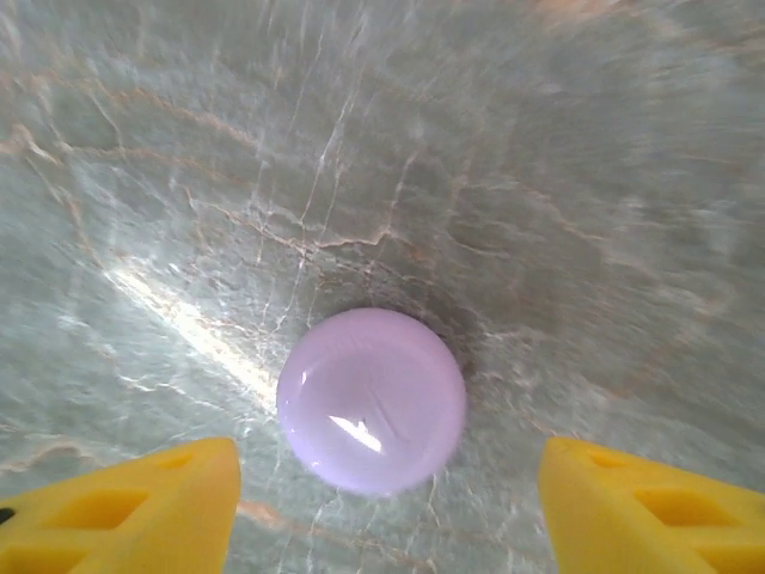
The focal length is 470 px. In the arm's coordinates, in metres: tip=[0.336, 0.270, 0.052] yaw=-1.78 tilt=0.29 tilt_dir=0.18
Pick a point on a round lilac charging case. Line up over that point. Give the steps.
Round lilac charging case: pixel (373, 402)
Spot straight below the gripper: (399, 411)
Gap right in the image ≈ -0.006 m
Gap up in the image ≈ 0.002 m
Image right, in the arm's axes = (cos(yaw), sin(yaw)) = (cos(-1.78), sin(-1.78)) = (-0.208, -0.978)
Image up, in the arm's axes = (-sin(yaw), cos(yaw)) = (0.978, -0.208)
Move = gap right × image right + gap up × image up = -0.006 × (-0.208, -0.978) + 0.002 × (0.978, -0.208) = (0.003, 0.005) m
Target = tip + move = (0.336, 0.270) + (0.003, 0.005) = (0.339, 0.275) m
Length of the move = √(0.003² + 0.005²) = 0.006 m
Lined up before moving (within 0.02 m)? 0.006 < 0.02, so yes
